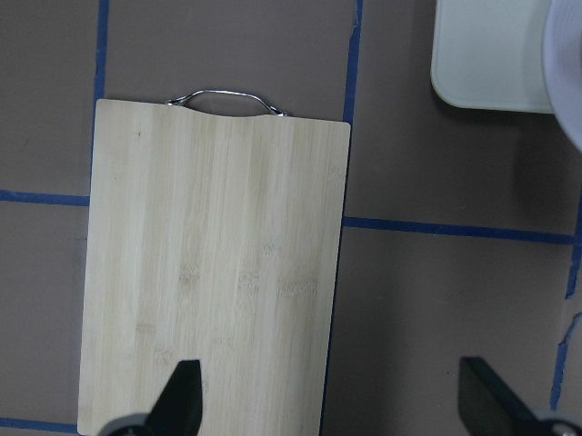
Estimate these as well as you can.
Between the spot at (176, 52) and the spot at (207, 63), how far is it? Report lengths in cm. ~3.1 centimeters
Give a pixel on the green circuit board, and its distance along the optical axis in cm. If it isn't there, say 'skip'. skip
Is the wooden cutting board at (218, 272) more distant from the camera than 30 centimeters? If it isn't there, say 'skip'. Yes
